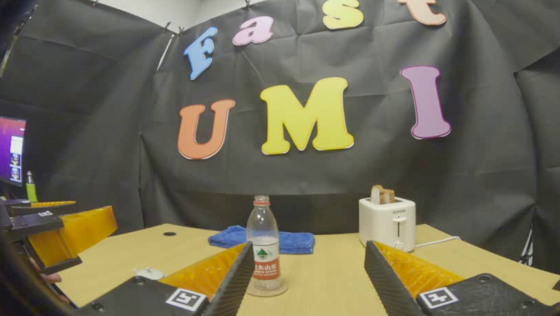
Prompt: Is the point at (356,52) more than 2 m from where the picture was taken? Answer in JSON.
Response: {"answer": false}

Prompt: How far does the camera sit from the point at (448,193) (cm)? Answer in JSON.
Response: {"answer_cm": 53.6}

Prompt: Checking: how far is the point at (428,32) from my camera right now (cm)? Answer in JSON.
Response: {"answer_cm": 61.4}

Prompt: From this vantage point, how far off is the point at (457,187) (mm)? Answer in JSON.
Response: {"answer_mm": 518}

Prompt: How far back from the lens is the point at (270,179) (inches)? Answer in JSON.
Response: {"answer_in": 30.9}

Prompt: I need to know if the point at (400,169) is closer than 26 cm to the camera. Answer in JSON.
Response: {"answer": false}

